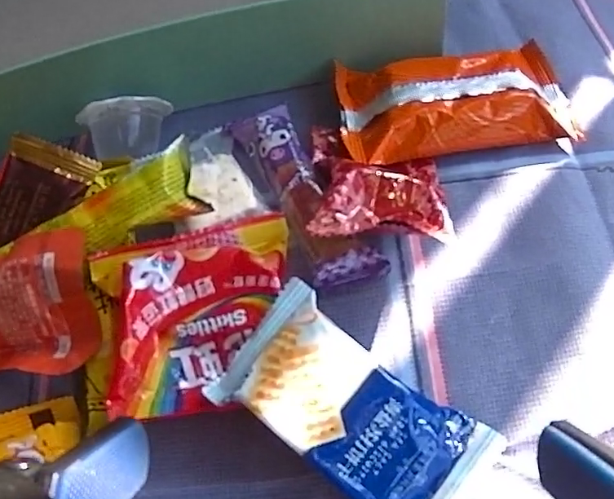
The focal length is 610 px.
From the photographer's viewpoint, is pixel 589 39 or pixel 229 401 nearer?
pixel 229 401

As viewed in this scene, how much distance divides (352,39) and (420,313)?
14.4 cm

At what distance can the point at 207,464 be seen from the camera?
212 mm

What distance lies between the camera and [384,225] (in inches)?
8.90

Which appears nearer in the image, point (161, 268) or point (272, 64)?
point (161, 268)

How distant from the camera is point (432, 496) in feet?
0.621

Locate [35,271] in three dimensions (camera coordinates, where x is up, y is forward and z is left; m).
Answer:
(-0.008, 0.221, 0.107)

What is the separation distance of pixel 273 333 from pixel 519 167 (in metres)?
0.142

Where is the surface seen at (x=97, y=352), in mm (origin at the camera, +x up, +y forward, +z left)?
(-39, 223, 82)

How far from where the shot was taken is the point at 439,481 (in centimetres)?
19.1

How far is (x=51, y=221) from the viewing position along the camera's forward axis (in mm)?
238

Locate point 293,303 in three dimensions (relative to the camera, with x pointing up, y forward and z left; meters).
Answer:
(-0.019, 0.217, 0.005)

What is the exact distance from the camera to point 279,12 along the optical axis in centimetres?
27.2

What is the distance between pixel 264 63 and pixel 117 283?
0.138 metres

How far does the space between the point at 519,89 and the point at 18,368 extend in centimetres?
25.4

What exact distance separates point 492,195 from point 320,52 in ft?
0.369

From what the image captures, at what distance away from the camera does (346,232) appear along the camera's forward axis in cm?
22.8

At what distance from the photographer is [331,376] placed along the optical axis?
0.200m

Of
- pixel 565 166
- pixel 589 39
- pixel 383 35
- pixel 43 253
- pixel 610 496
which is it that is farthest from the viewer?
pixel 589 39

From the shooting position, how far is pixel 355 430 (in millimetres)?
194

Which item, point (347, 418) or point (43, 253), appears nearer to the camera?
point (347, 418)

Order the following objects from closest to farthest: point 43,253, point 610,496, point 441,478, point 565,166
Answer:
point 610,496, point 441,478, point 43,253, point 565,166
